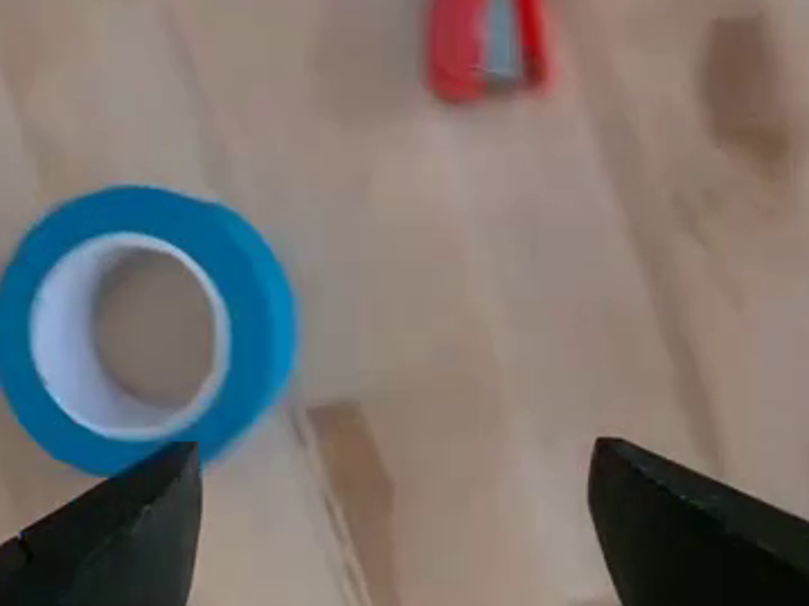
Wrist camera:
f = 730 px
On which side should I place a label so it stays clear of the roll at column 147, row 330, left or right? Right
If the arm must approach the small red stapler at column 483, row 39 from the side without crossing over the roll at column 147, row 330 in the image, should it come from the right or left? Right
